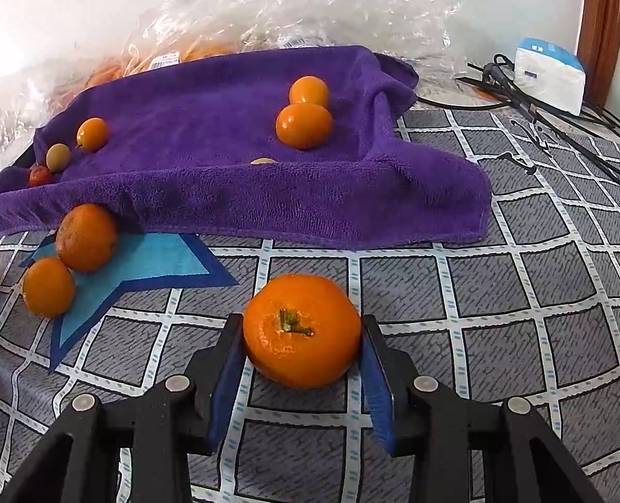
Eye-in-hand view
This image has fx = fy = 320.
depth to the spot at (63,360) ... 5 inches
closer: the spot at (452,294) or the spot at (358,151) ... the spot at (452,294)
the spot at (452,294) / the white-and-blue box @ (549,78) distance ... 12 inches
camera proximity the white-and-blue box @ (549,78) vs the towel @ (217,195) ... the towel
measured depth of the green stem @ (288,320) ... 4 inches
